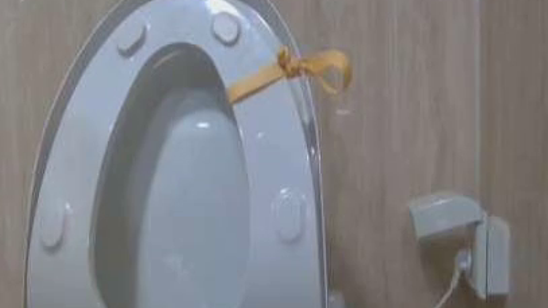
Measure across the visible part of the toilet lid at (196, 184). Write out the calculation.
Real size ≈ 37.0 cm
Opposite edges: (32, 196), (319, 176)
Size in the image = √((319 − 32)² + (196 − 176)²) = 288 px
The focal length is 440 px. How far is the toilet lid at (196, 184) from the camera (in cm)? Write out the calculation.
Distance = focal length × real size ÷ size in the image = 440 × 37.0 ÷ 288 = 56.5 cm
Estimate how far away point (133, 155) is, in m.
0.59
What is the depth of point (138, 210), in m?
0.60
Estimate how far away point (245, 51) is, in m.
0.56
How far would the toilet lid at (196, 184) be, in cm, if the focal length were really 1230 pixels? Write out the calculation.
Distance = focal length × real size ÷ size in the image = 1230 × 37.0 ÷ 288 = 158.0 cm
